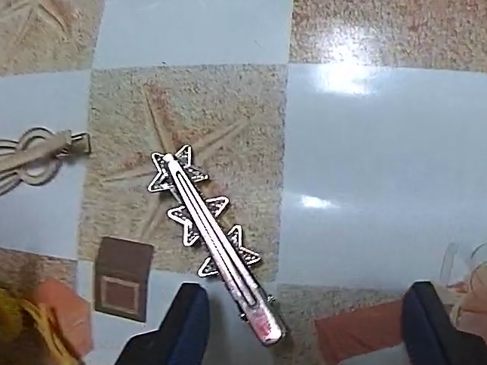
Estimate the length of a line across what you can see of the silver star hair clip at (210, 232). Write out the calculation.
Real span ≈ 6.5 cm
Endpoints: (163, 153), (276, 342)
Span in the image = √((276 - 163)² + (342 - 153)²) = 220 px
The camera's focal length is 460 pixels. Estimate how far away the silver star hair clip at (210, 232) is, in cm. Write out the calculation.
Depth = focal length × real span / span in the image = 460 × 6.5 / 220 = 13.6 cm
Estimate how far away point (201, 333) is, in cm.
11.1
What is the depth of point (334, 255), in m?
0.128
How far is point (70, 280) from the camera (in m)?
0.138
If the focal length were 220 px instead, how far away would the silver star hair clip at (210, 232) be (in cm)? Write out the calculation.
Depth = focal length × real span / span in the image = 220 × 6.5 / 220 = 6.5 cm
